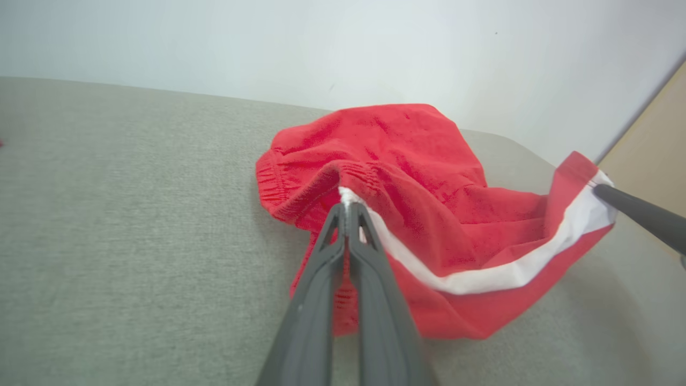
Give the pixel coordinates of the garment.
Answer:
[407,177]

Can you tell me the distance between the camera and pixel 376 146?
28.9cm

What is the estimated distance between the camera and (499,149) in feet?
1.719

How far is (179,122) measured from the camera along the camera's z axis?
0.945 ft

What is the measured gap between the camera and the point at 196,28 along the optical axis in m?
0.471

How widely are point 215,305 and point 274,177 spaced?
100 millimetres

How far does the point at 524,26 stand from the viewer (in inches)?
26.00

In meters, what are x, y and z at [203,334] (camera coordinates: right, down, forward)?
(-0.079, 0.073, 0.144)

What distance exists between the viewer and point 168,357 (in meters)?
0.133

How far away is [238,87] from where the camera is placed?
0.552m

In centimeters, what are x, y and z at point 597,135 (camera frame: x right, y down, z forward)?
(107.2, -29.0, 105.2)

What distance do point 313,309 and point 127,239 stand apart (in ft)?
0.557

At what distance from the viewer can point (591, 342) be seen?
216mm

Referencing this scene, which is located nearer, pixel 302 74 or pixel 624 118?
pixel 302 74

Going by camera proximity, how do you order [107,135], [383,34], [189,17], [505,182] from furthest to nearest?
1. [383,34]
2. [189,17]
3. [505,182]
4. [107,135]

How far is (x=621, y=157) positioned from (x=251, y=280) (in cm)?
164.8

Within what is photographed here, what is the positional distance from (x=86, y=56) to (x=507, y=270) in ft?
2.327

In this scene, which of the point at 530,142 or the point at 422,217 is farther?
the point at 530,142
